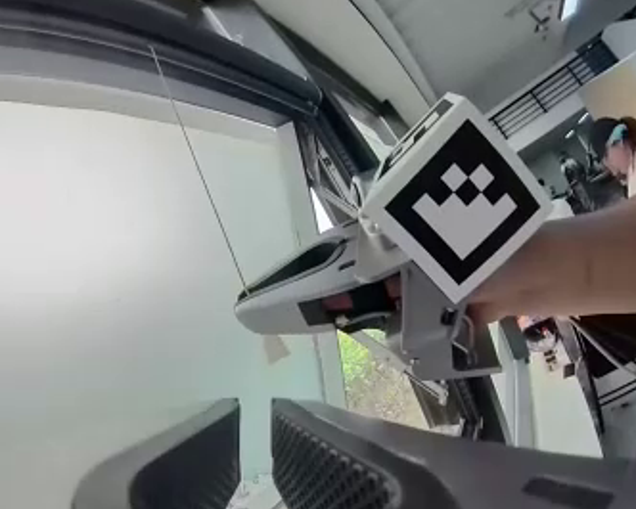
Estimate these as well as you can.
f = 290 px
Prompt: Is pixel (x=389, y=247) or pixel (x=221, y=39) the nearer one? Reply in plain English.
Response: Pixel (x=389, y=247) is in front.

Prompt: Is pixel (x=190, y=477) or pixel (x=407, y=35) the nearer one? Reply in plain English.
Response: Pixel (x=190, y=477) is in front.

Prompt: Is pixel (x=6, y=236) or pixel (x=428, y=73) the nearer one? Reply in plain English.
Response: Pixel (x=6, y=236) is in front.

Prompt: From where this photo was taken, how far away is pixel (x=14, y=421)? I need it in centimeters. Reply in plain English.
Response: Roughly 17.7 cm.

